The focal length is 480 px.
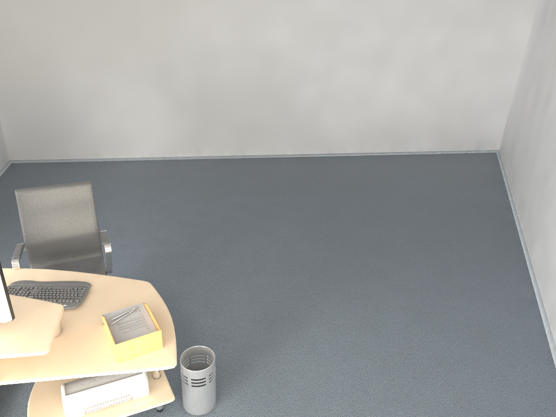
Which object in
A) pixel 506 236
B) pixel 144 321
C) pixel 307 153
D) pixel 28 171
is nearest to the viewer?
pixel 144 321

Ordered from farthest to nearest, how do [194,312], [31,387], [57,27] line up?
1. [57,27]
2. [194,312]
3. [31,387]

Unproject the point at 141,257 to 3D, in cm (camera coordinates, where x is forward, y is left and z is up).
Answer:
(445, 126, -45)

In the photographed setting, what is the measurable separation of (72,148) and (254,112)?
2443 mm

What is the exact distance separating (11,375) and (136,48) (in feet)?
15.1

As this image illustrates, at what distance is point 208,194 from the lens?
223 inches

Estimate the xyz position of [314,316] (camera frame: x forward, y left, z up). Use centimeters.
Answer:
(380, -28, -85)

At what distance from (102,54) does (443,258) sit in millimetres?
4583

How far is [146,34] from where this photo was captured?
5842 millimetres

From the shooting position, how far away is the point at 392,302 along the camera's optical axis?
400 cm

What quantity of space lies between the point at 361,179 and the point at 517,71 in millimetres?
2880

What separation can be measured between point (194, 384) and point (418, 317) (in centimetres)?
191

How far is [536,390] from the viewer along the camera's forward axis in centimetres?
322

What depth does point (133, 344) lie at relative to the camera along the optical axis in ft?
7.60

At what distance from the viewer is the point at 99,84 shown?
6018 mm

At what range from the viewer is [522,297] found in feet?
13.6

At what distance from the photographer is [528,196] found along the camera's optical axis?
513cm

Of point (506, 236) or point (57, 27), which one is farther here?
point (57, 27)

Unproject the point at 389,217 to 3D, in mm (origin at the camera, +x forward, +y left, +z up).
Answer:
(5347, -1233, -99)

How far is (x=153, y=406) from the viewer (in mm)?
2650

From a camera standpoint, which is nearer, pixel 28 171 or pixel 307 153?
pixel 28 171

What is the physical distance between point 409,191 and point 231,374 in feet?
11.9

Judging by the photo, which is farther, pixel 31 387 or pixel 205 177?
pixel 205 177
